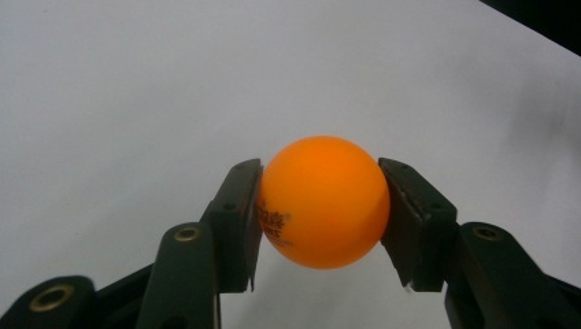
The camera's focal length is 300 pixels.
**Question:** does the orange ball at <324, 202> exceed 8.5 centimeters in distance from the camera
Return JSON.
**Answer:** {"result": false}

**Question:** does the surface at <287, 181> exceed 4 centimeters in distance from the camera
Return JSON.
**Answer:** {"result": true}

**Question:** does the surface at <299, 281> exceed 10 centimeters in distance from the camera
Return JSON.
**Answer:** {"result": true}

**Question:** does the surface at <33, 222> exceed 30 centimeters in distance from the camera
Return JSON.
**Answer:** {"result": false}

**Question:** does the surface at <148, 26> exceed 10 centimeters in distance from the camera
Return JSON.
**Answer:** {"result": true}

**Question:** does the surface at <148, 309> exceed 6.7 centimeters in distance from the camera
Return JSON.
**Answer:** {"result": false}

